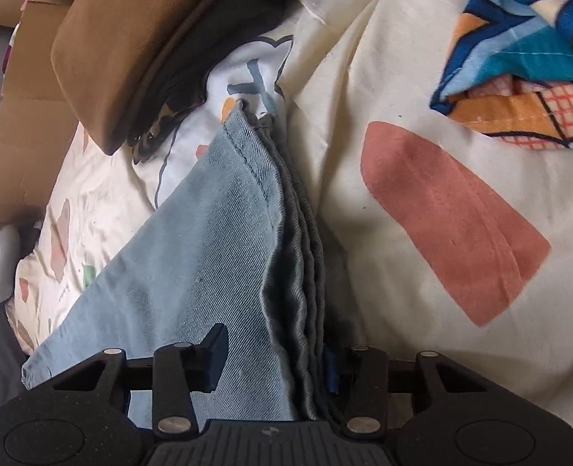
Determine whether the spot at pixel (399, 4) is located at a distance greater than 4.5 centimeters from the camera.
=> Yes
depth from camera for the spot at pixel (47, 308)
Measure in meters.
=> 0.606 meters
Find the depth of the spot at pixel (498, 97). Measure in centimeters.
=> 8.7 centimeters
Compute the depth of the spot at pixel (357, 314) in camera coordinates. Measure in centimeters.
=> 14.0 centimeters
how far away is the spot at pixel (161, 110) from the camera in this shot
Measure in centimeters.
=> 22.4 centimeters
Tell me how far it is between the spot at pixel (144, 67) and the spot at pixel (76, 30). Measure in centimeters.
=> 13.9 centimeters
